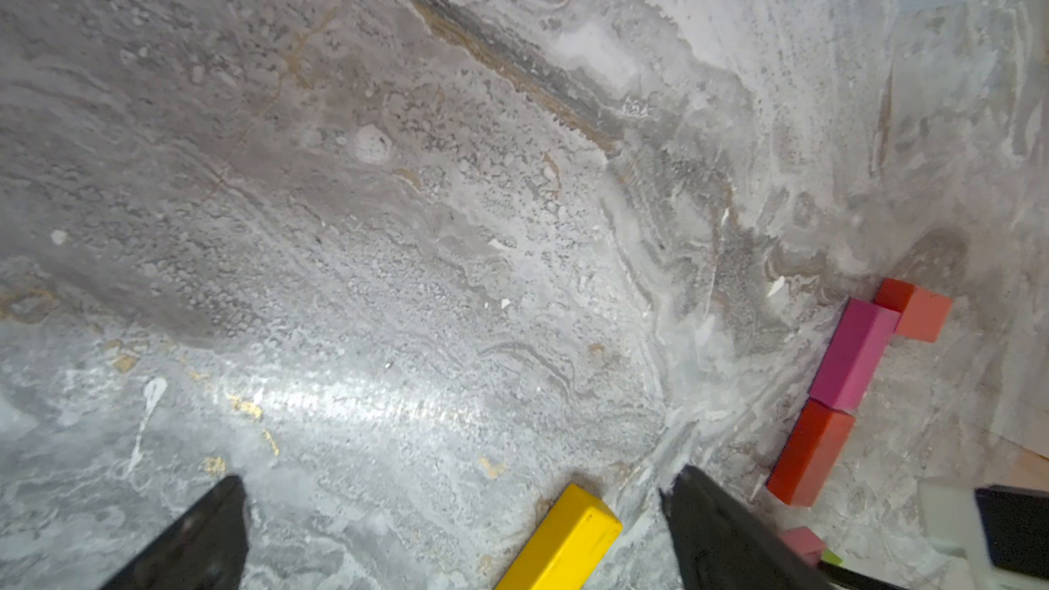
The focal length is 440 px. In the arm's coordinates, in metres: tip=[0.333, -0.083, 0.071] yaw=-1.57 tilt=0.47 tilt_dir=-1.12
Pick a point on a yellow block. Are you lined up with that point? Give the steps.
Yellow block: at (569, 544)
Spot straight below the gripper: (390, 360)
Gap right in the picture: about 0.070 m
Gap up in the picture: about -0.092 m
Picture right, in the arm's axes = (cos(yaw), sin(yaw)) = (cos(-1.57), sin(-1.57)) = (0.001, -1.000)
Picture up, in the arm's axes = (-sin(yaw), cos(yaw)) = (1.000, 0.001)
Move = gap right * picture right + gap up * picture up = 0.070 * (0.001, -1.000) + (-0.092) * (1.000, 0.001) = (-0.092, -0.070) m
Goal = tip + move = (0.333, -0.083) + (-0.092, -0.070) = (0.241, -0.153) m
Length of the move = sqrt((-0.092)^2 + (-0.070)^2) = 0.116 m
Lined up (within 0.02 m)? 0.116 >= 0.02, so no
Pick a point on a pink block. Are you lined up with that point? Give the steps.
Pink block: at (868, 322)
Spot straight below the gripper: (390, 360)
Gap right in the picture: about 0.270 m
Gap up in the picture: about -0.034 m (measured in the arm's xy plane; from this camera angle, the point appears above the landing spot)
Picture right, in the arm's axes = (cos(yaw), sin(yaw)) = (cos(-1.57), sin(-1.57)) = (0.001, -1.000)
Picture up, in the arm's axes = (-sin(yaw), cos(yaw)) = (1.000, 0.001)
Move = gap right * picture right + gap up * picture up = 0.270 * (0.001, -1.000) + (-0.034) * (1.000, 0.001) = (-0.034, -0.270) m
Goal = tip + move = (0.333, -0.083) + (-0.034, -0.270) = (0.299, -0.353) m
Length of the move = sqrt((-0.034)^2 + (-0.270)^2) = 0.272 m
Lined up (within 0.02 m)? 0.272 >= 0.02, so no
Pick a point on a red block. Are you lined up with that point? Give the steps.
Red block: at (820, 433)
Spot straight below the gripper: (390, 360)
Gap right in the picture: about 0.250 m
Gap up in the picture: about -0.097 m
Picture right, in the arm's axes = (cos(yaw), sin(yaw)) = (cos(-1.57), sin(-1.57)) = (0.001, -1.000)
Picture up, in the arm's axes = (-sin(yaw), cos(yaw)) = (1.000, 0.001)
Move = gap right * picture right + gap up * picture up = 0.250 * (0.001, -1.000) + (-0.097) * (1.000, 0.001) = (-0.097, -0.250) m
Goal = tip + move = (0.333, -0.083) + (-0.097, -0.250) = (0.236, -0.333) m
Length of the move = sqrt((-0.097)^2 + (-0.250)^2) = 0.268 m
Lined up (within 0.02 m)? 0.268 >= 0.02, so no
